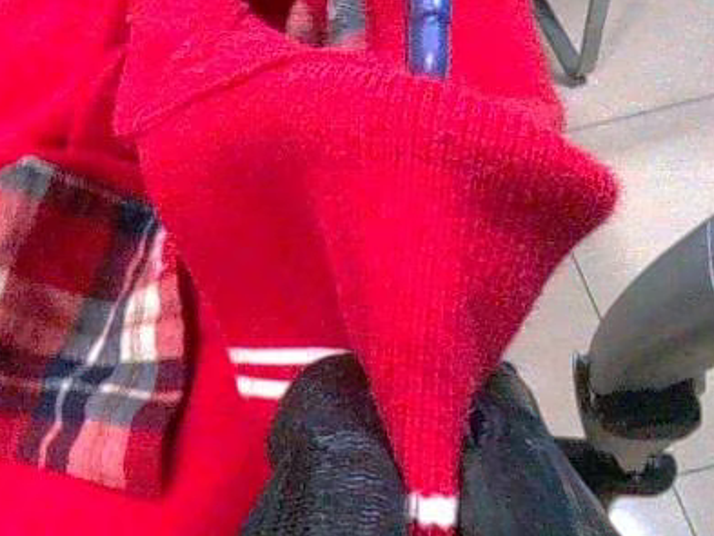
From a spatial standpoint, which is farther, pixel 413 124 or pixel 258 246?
pixel 258 246

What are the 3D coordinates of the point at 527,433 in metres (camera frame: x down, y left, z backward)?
(0.015, -0.015, -0.065)

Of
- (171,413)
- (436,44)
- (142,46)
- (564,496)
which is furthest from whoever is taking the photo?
(171,413)

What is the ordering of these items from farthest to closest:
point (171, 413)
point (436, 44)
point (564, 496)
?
point (171, 413), point (436, 44), point (564, 496)

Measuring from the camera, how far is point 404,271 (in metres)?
0.066

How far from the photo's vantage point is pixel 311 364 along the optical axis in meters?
0.079

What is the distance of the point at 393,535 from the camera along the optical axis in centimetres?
5.9

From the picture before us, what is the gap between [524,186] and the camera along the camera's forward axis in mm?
62

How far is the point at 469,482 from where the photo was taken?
0.204ft

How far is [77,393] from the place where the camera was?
207mm

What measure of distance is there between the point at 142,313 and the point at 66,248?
0.099ft

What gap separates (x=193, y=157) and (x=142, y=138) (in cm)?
1.3

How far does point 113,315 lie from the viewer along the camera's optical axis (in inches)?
8.56

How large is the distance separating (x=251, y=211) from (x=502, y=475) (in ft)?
0.143

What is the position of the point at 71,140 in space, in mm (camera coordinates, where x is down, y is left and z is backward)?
(-38, 86, -222)

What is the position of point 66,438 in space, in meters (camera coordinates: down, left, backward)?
(0.049, 0.083, -0.201)

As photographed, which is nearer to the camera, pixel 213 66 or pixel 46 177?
pixel 213 66

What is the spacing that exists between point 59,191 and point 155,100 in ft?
0.439

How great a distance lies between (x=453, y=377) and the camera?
0.065 meters

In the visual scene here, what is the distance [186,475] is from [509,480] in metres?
0.153

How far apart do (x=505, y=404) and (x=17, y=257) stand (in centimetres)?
18.0

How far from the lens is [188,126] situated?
0.286 ft

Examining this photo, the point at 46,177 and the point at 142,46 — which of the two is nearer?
the point at 142,46
